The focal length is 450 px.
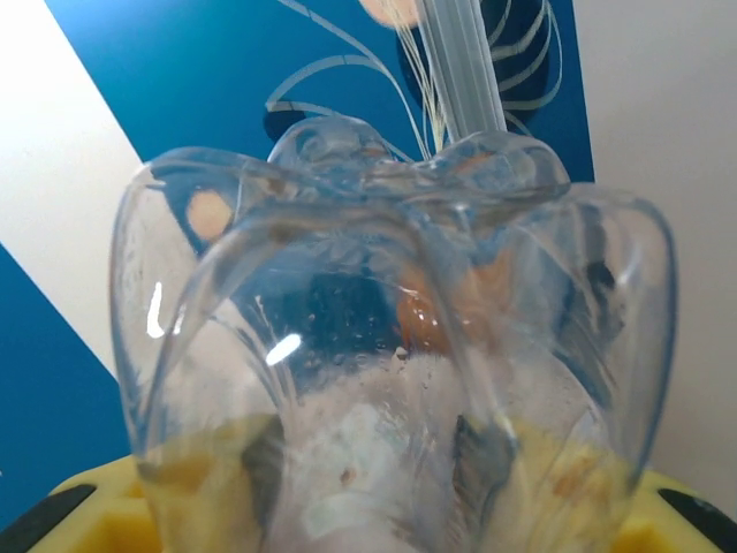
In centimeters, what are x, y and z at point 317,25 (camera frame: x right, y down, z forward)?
(-3.9, -19.9, 35.6)

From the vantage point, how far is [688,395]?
1.087 ft

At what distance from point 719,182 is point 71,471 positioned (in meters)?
0.562

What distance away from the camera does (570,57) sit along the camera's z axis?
28.7 centimetres

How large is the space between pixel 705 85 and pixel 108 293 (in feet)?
1.410

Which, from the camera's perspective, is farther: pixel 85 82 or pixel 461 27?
pixel 461 27

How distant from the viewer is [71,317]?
38.1cm

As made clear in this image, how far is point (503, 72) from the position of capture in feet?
1.171

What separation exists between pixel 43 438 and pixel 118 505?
1.505 ft

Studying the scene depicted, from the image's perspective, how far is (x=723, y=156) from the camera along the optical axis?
0.224 metres

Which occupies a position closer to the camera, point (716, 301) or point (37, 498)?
point (716, 301)

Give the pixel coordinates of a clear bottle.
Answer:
(392,323)

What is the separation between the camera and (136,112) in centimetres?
34.1

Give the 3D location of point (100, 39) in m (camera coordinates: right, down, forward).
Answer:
(-0.189, -0.169, 0.319)

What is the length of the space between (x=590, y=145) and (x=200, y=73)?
29.0 cm

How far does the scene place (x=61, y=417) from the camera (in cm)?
41.1

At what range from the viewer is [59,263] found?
1.190ft

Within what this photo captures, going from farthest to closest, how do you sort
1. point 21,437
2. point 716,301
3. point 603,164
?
1. point 21,437
2. point 603,164
3. point 716,301
